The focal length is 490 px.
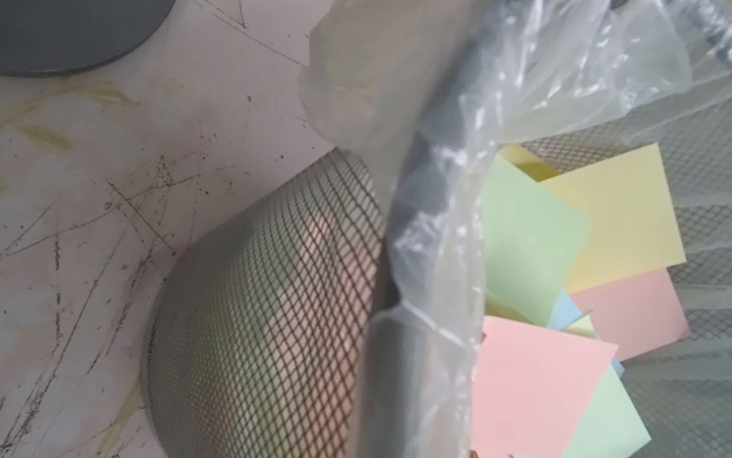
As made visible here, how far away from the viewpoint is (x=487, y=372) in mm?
176

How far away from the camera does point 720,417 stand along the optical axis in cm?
22.4

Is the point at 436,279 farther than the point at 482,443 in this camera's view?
No

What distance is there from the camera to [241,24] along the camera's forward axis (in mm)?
351

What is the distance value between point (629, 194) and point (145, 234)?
0.857 feet

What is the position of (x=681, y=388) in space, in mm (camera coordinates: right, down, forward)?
(153, 73, 234)

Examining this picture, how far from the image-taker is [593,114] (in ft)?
0.564

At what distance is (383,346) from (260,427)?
0.283ft

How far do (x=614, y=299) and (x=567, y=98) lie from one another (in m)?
0.108

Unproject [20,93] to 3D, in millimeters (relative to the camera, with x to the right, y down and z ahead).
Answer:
(-190, -69, 271)

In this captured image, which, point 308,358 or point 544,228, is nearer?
point 308,358

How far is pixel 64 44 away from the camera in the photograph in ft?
0.916

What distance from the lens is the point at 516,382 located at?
7.08 inches

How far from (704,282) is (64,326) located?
1.070 feet

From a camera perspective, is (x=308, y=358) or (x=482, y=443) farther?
(x=482, y=443)

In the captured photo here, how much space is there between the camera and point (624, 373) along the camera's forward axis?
0.242 metres

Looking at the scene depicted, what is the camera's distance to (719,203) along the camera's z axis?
20.4 cm
